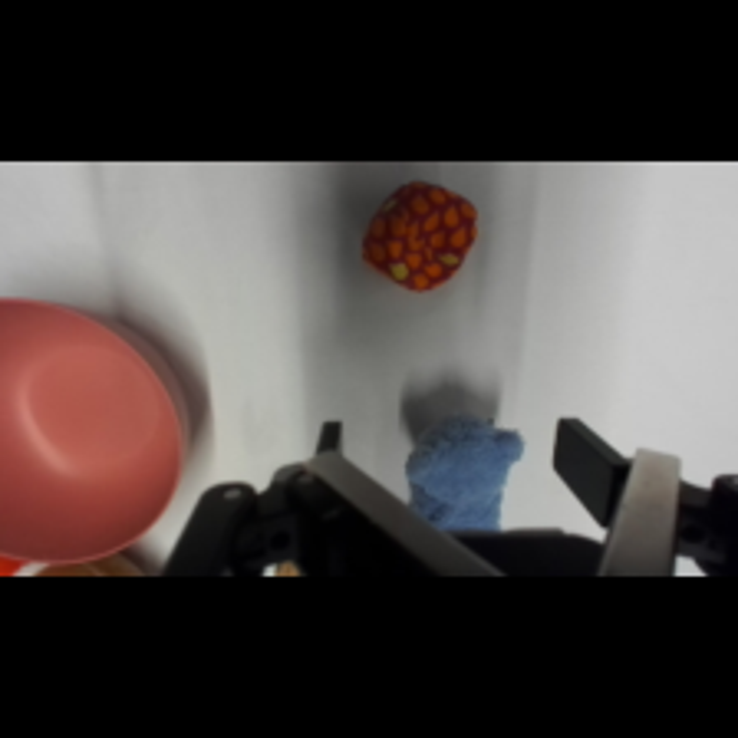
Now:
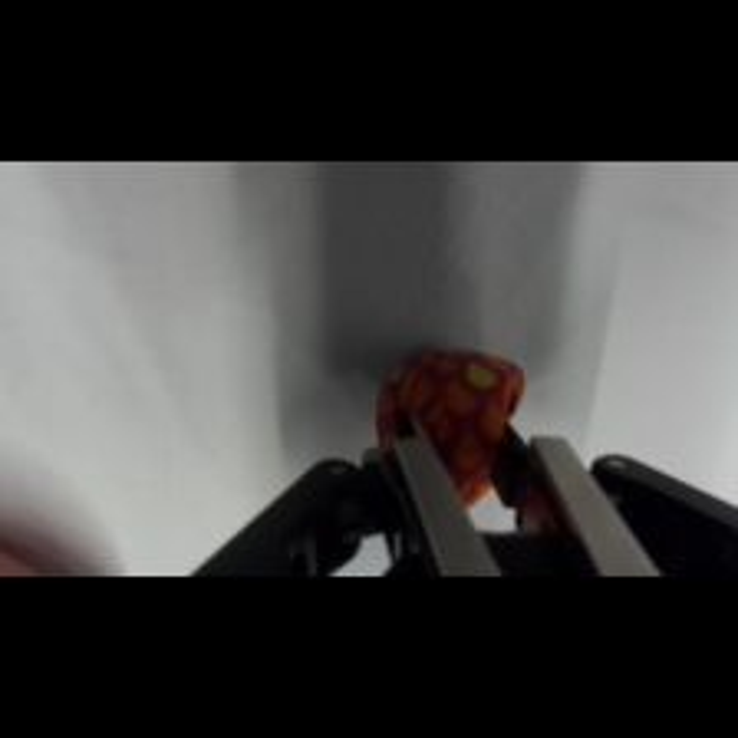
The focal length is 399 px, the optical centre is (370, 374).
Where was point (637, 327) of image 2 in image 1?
[529, 192]
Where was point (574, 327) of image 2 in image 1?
[490, 191]
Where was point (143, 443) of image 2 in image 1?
[225, 265]
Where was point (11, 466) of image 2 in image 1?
[144, 279]
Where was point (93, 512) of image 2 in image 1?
[191, 314]
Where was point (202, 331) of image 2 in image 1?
[265, 190]
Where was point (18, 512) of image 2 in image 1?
[144, 313]
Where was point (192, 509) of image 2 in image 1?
[253, 313]
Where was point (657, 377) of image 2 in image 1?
[544, 225]
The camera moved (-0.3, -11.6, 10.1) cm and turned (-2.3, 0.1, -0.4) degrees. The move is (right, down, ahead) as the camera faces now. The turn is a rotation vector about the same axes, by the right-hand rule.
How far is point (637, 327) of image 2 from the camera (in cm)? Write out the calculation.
In image 1: (529, 192)
Lens distortion: small
Corrected for the turn = (529, 192) rotated by (2.3, -0.1, 0.4) degrees = (533, 174)
Shift in y = 174 - 327 = -153 px
Pixels from centre = 174 - 374 = -200 px
Depth = (focal length * move down - pixels from centre * move ahead) / shift = (399 * (-11.6) - (-200) * 10.1) / (-153) = (-4628.4 - (-2020)) / (-153) = -2608.4 / (-153) = 17.0 cm
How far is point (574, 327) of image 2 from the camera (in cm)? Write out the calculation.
In image 1: (490, 191)
Lens distortion: small
Corrected for the turn = (490, 191) rotated by (2.3, -0.1, 0.4) degrees = (493, 172)
Shift in y = 172 - 327 = -155 px
Pixels from centre = 172 - 374 = -202 px
Depth = (focal length * move down - pixels from centre * move ahead) / shift = (399 * (-11.6) - (-202) * 10.1) / (-155) = (-4628.4 - (-2040.2)) / (-155) = -2588.2 / (-155) = 16.7 cm
